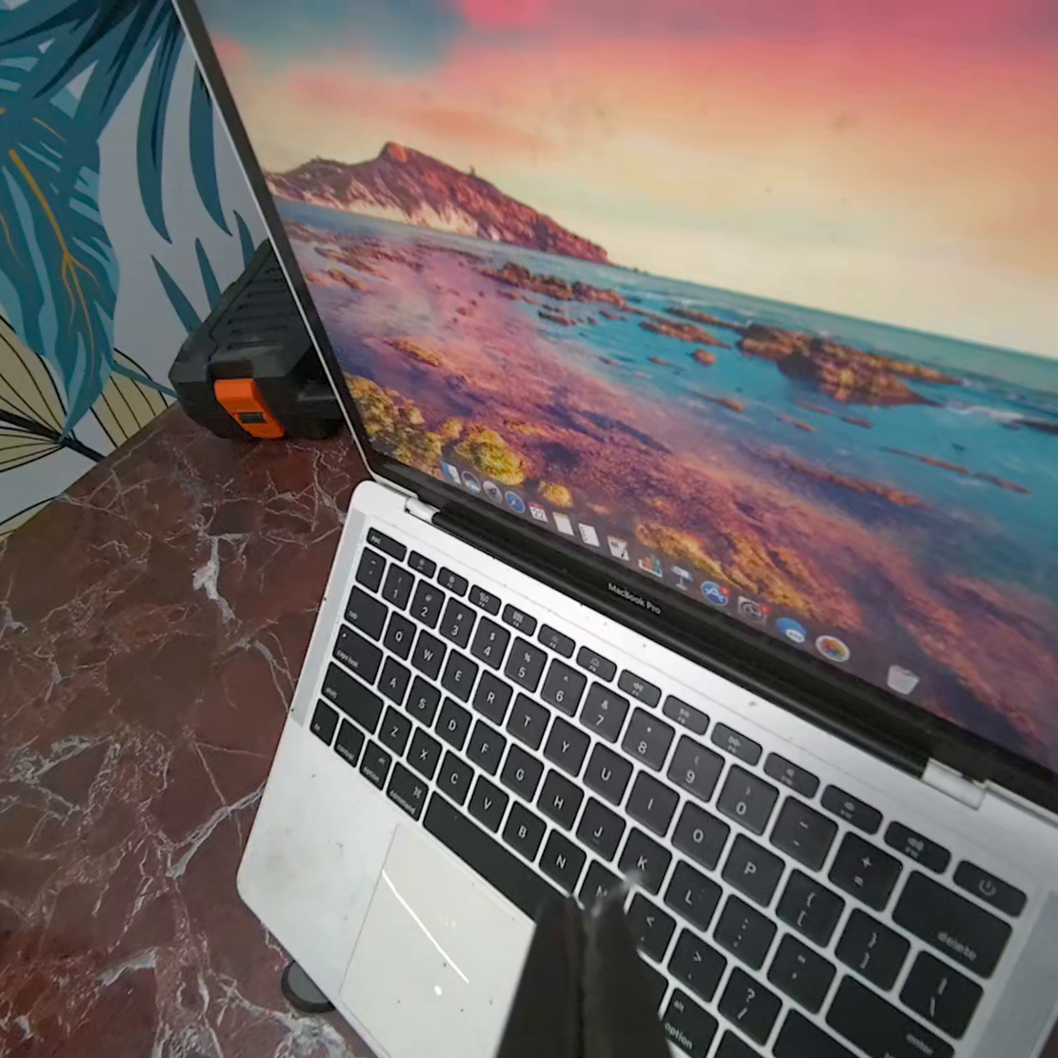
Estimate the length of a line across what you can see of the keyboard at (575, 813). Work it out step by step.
True size: about 27.6 cm
Edges: (325, 660), (956, 1047)
Apparent size = sqrt((956 - 325)^2 + (1047 - 660)^2) = 740 px
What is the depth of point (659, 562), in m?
0.217
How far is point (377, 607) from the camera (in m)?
0.298
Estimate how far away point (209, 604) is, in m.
0.471
